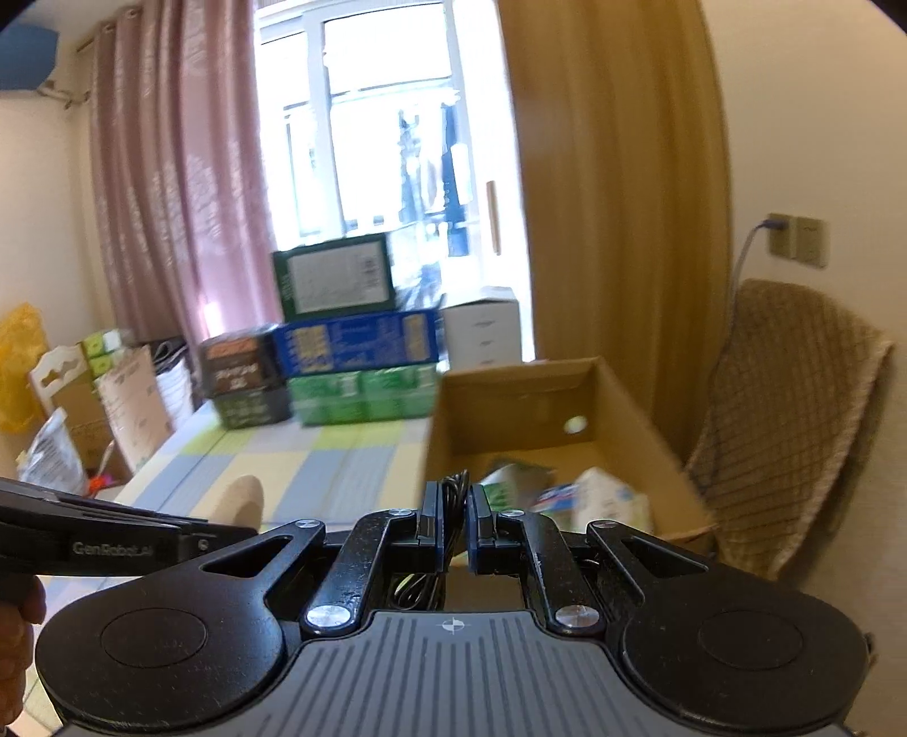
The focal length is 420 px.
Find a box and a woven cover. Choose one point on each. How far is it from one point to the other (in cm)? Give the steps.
Box: pixel (483, 336), depth ≈ 67.1 cm
Woven cover: pixel (798, 367), depth ≈ 55.0 cm
Difference in the image plane ≈ 56.0 cm
Depth difference = 67.1 - 55.0 = 12.1 cm
Straight-line distance = √(difference in the image plane² + depth difference²) = √(56.0² + 12.1²) = 57.3 cm
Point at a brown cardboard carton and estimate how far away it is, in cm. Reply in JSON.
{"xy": [515, 410], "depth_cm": 56.5}
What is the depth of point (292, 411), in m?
0.767
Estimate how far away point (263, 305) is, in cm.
160.2
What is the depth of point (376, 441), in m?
0.653
